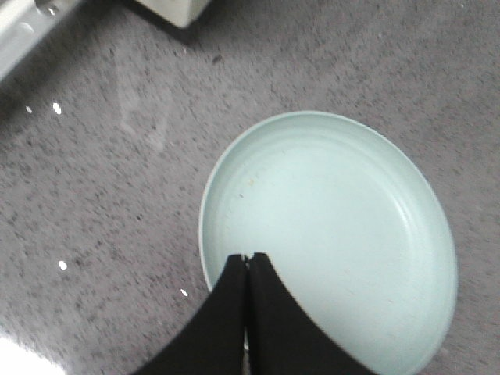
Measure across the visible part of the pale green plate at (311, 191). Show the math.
Actual size ~ 20.6 cm
Opposite edges: (214, 169), (455, 292)
Size in pixels = sqrt((455 - 214)**2 + (292 - 169)**2) = 271 px
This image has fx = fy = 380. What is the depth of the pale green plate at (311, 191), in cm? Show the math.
Depth = focal length * actual size / size in pixels = 380 * 20.6 / 271 = 28.9 cm
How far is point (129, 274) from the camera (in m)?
0.26
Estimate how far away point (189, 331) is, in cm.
7.5
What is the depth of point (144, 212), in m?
0.27
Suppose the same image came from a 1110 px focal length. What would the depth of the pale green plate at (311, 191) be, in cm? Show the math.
Depth = focal length * actual size / size in pixels = 1110 * 20.6 / 271 = 84.4 cm
